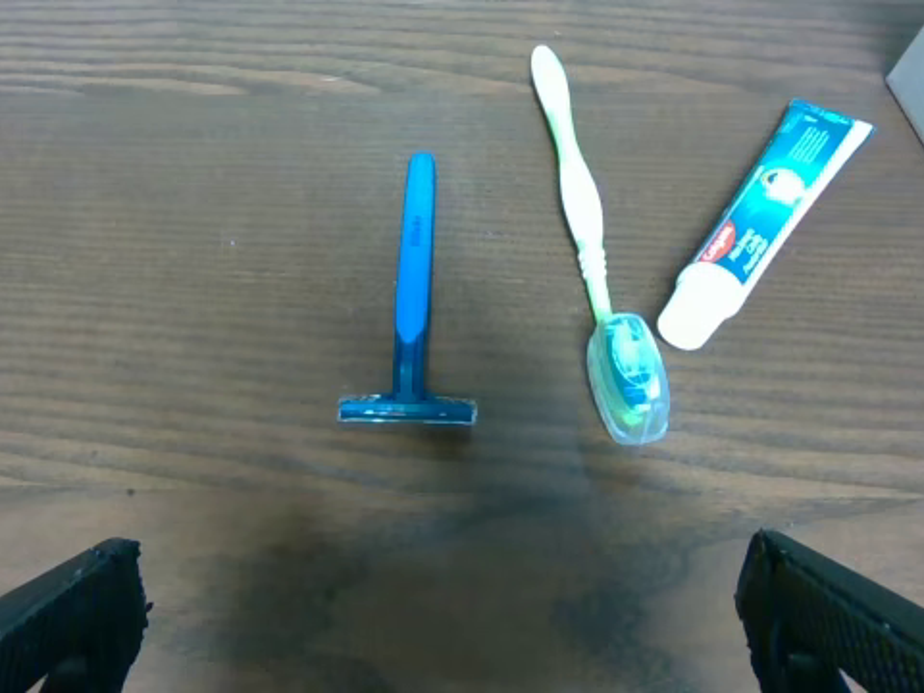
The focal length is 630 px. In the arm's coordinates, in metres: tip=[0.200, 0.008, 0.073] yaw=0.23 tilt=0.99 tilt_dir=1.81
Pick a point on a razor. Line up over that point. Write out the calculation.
Razor: at (405, 405)
Where the gripper would land: (425, 634)
Error right in the picture ≈ -0.007 m
Error up in the picture ≈ 0.065 m
Picture right, in the arm's axes = (cos(yaw), sin(yaw)) = (cos(0.23), sin(0.23)) = (0.974, 0.228)
Picture up, in the arm's axes = (-sin(yaw), cos(yaw)) = (-0.228, 0.974)
Move = error right × picture right + error up × picture up = -0.007 × (0.974, 0.228) + 0.065 × (-0.228, 0.974) = (-0.022, 0.062) m
Target = tip + move = (0.200, 0.008) + (-0.022, 0.062) = (0.178, 0.070) m
Distance to move = √((-0.022)² + 0.062²) = 0.066 m
Lined up already (within 0.02 m)? 0.066 ≥ 0.02, so no
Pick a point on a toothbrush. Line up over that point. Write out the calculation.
Toothbrush: at (626, 372)
Where the gripper would land: (425, 634)
Error right in the picture ≈ 0.058 m
Error up in the picture ≈ 0.069 m
Picture right, in the arm's axes = (cos(yaw), sin(yaw)) = (cos(0.23), sin(0.23)) = (0.974, 0.228)
Picture up, in the arm's axes = (-sin(yaw), cos(yaw)) = (-0.228, 0.974)
Move = error right × picture right + error up × picture up = 0.058 × (0.974, 0.228) + 0.069 × (-0.228, 0.974) = (0.041, 0.080) m
Target = tip + move = (0.200, 0.008) + (0.041, 0.080) = (0.241, 0.088) m
Distance to move = √(0.041² + 0.080²) = 0.090 m
Lined up already (within 0.02 m)? 0.090 ≥ 0.02, so no
